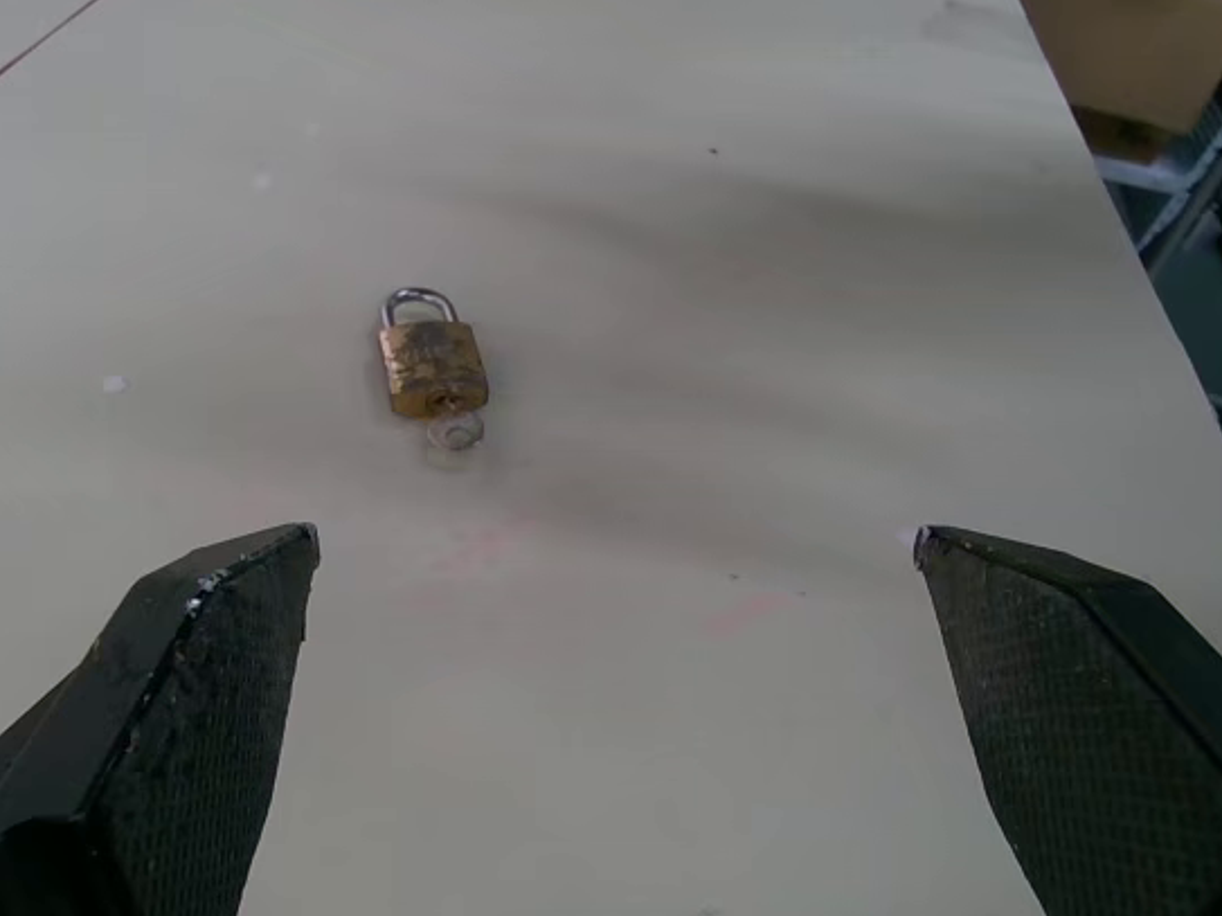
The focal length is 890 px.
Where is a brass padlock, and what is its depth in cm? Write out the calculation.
Location: (433, 358)
Edges: (383, 360), (474, 343)
Span in the image = sqrt((474 - 383)^2 + (360 - 343)^2) = 93 px
True span ≈ 2.2 cm
Depth = focal length * true span / span in the image = 890 * 2.2 / 93 = 21.1 cm
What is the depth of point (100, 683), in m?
0.065
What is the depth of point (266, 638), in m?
0.085
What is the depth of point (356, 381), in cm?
21.0
